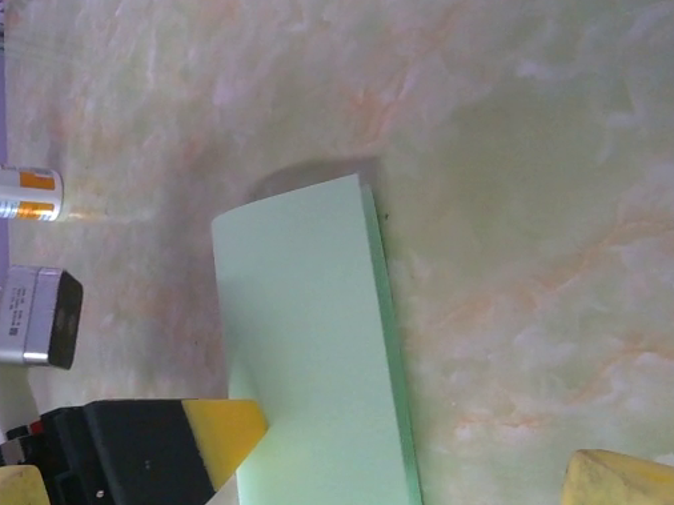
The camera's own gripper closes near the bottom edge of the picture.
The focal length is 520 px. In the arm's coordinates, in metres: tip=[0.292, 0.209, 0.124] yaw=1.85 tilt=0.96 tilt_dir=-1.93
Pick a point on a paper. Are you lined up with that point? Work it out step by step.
Paper: at (316, 400)
Going straight down, the gripper lands at: (562, 404)
Error right in the image ≈ -0.093 m
Error up in the image ≈ -0.005 m
Image right, in the arm's axes = (cos(yaw), sin(yaw)) = (cos(1.85), sin(1.85)) = (-0.276, 0.961)
Image up, in the arm's axes = (-sin(yaw), cos(yaw)) = (-0.961, -0.276)
Move = error right · image right + error up · image up = -0.093 · (-0.276, 0.961) + (-0.005) · (-0.961, -0.276) = (0.030, -0.088) m
Target = tip + move = (0.292, 0.209) + (0.030, -0.088) = (0.322, 0.121) m
Length of the move = √(0.030² + (-0.088)²) = 0.093 m
Lined up (within 0.02 m)? 0.093 ≥ 0.02, so no
